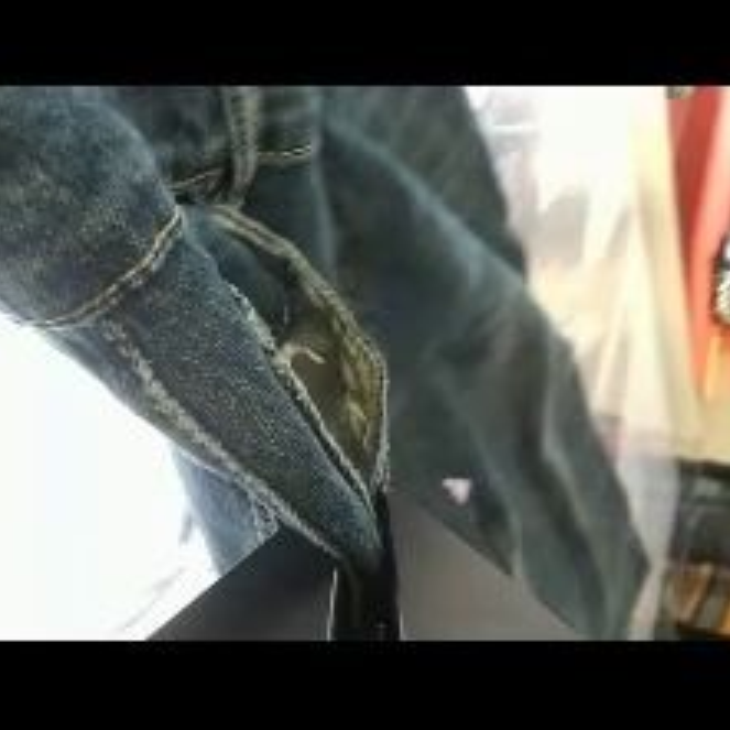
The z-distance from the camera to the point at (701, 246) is 4.188 meters.
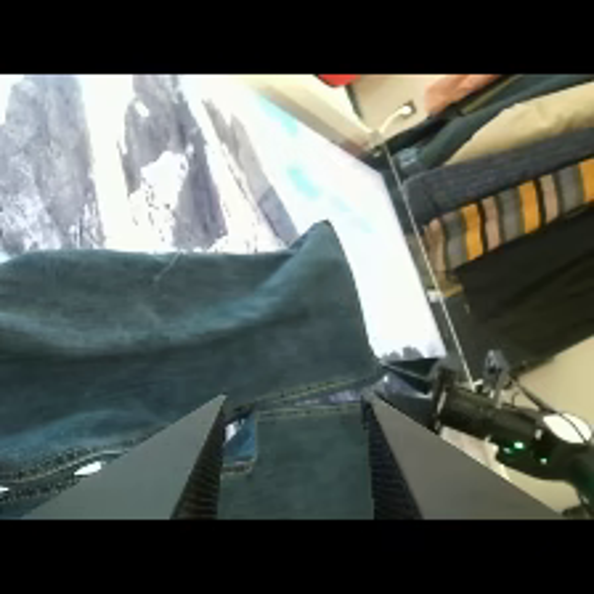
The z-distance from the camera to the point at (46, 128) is 0.631 meters.
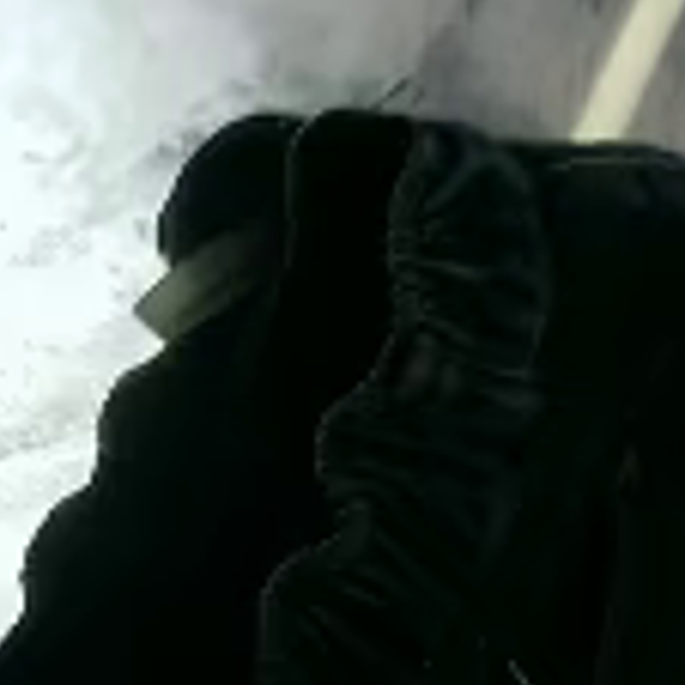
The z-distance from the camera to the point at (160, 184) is 0.325 meters.
